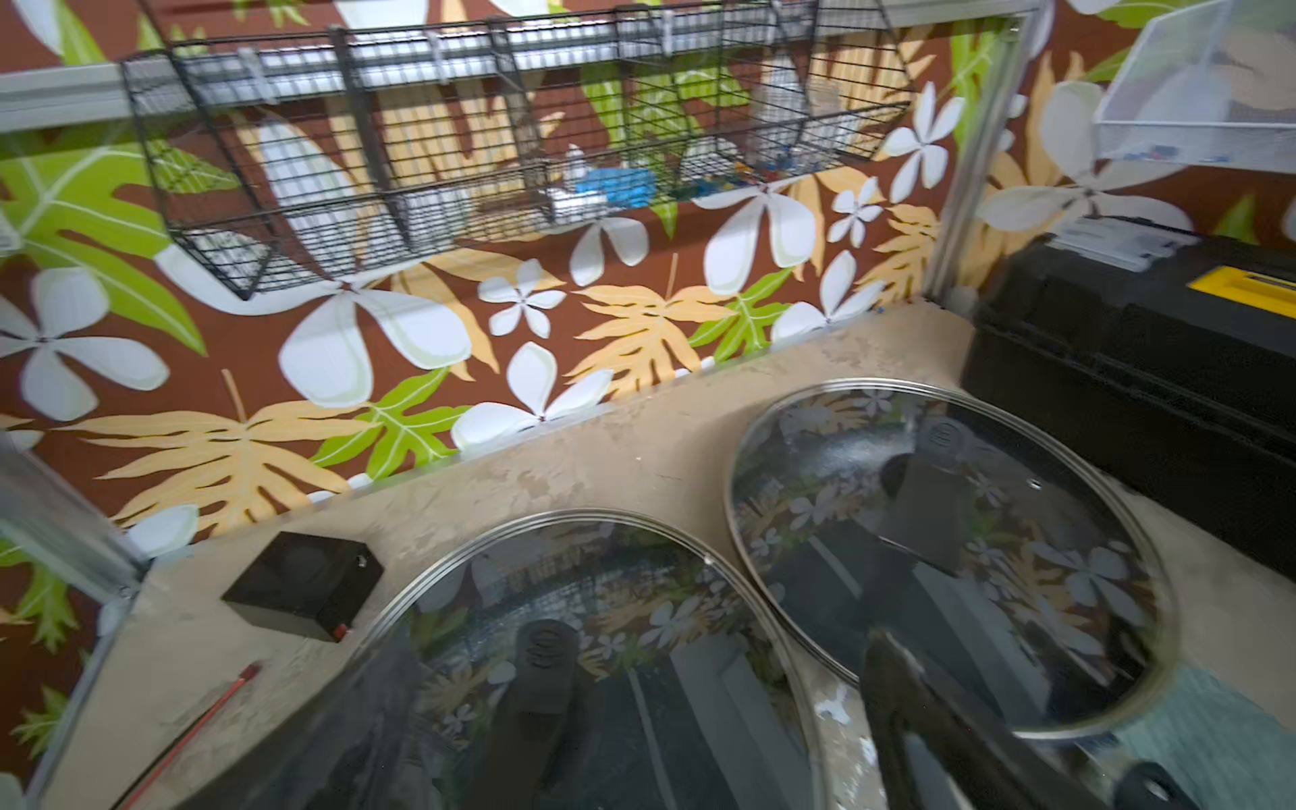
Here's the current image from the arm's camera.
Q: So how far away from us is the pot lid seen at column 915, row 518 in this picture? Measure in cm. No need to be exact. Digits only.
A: 26
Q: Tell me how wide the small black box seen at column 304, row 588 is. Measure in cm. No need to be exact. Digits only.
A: 11
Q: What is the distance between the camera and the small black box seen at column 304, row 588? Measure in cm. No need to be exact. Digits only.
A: 40
